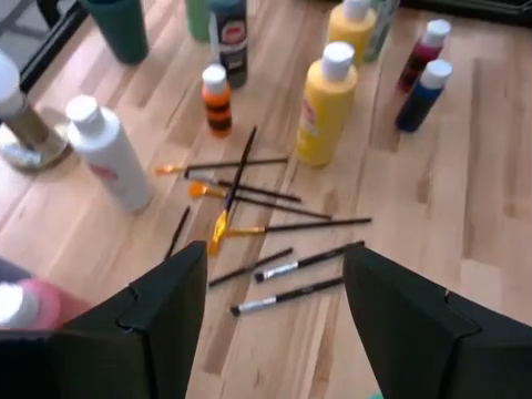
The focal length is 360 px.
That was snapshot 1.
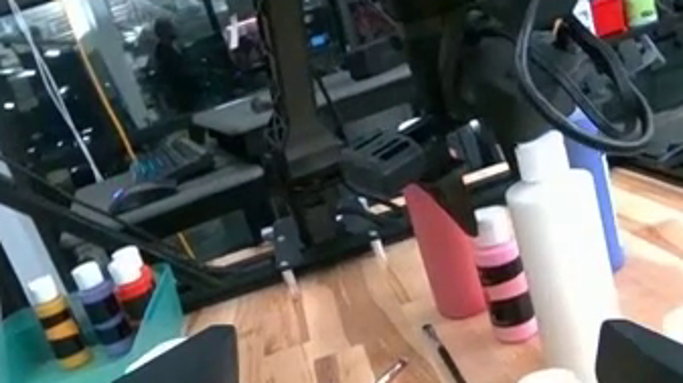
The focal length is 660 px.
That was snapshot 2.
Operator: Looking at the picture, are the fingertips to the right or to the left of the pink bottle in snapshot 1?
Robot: right
